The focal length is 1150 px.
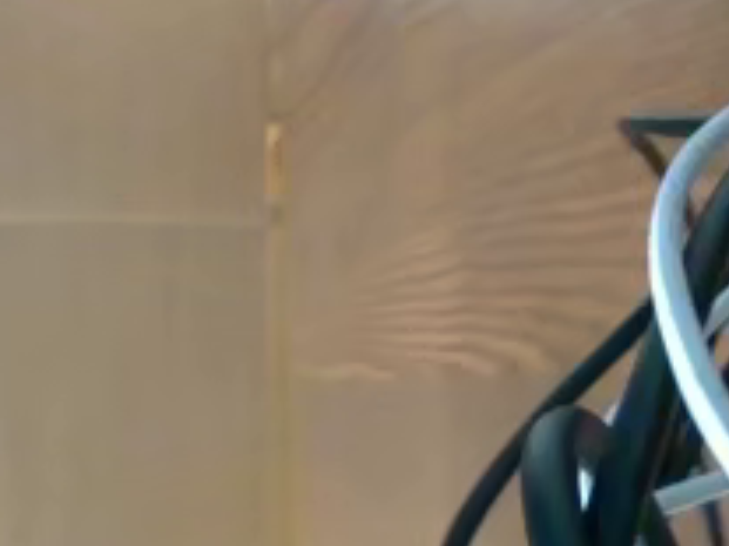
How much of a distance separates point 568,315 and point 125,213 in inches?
21.77

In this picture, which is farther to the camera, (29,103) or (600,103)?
(29,103)

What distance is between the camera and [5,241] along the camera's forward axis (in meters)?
0.927

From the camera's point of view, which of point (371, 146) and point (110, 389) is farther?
point (110, 389)

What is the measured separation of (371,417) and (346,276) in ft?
0.342

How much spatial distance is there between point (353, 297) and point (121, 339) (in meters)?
0.248

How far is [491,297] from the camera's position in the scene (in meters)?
0.556

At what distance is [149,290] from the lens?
955 millimetres

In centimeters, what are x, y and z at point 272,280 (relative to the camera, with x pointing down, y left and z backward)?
(0.7, 7.2, -98.5)

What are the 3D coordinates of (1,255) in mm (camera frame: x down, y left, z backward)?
(-11, 268, -925)

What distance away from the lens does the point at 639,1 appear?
16.66 inches

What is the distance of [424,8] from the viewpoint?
0.649 m

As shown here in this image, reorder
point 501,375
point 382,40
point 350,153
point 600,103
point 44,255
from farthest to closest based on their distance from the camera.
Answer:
point 44,255 → point 350,153 → point 382,40 → point 501,375 → point 600,103

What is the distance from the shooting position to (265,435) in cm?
97.2

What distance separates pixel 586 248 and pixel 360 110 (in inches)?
12.81

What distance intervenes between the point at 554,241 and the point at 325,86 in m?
0.388

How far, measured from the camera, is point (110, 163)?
3.132 ft

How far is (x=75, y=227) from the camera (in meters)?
0.943

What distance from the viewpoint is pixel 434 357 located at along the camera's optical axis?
0.632 meters

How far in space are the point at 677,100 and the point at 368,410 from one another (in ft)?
1.300

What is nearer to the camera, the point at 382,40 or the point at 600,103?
the point at 600,103

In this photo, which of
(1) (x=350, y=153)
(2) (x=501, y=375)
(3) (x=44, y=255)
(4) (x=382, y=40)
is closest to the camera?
(2) (x=501, y=375)

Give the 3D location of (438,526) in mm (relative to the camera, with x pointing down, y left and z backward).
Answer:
(140, -42, -627)
